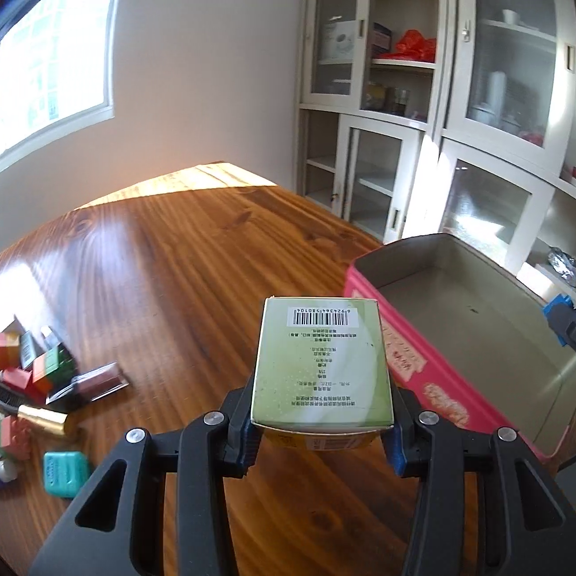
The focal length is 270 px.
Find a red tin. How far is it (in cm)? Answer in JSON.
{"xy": [415, 372], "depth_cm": 20.0}
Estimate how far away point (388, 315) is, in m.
0.207
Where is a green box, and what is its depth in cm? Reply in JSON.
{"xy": [322, 363], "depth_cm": 8.8}
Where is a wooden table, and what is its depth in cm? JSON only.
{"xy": [167, 266], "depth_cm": 32.1}
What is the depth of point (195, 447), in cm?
6.2
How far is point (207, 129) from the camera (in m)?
1.056
